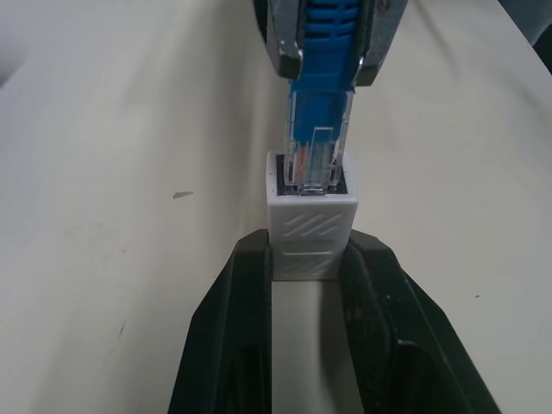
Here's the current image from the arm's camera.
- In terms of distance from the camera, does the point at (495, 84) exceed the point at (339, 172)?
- Yes
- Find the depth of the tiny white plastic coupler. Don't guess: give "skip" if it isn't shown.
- 8.1 centimeters
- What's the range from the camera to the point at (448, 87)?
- 16.5 centimeters
